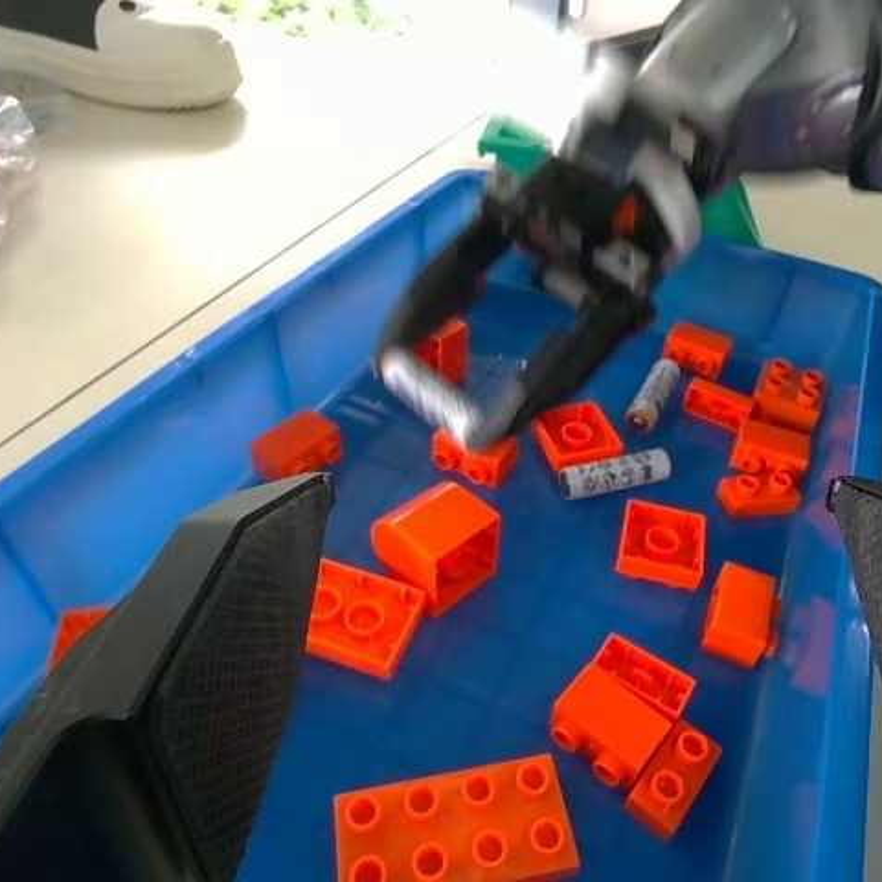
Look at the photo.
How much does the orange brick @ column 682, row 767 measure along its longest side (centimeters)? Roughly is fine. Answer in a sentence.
From one end to the other, the orange brick @ column 682, row 767 is roughly 3 centimeters.
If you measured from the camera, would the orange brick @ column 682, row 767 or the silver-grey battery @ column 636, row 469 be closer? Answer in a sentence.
From the camera's viewpoint, the closer of the orange brick @ column 682, row 767 and the silver-grey battery @ column 636, row 469 is the orange brick.
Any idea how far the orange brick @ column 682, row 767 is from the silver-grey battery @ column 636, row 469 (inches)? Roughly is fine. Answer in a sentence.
Measured in 3D, the distance from the orange brick @ column 682, row 767 to the silver-grey battery @ column 636, row 469 is 5 inches.
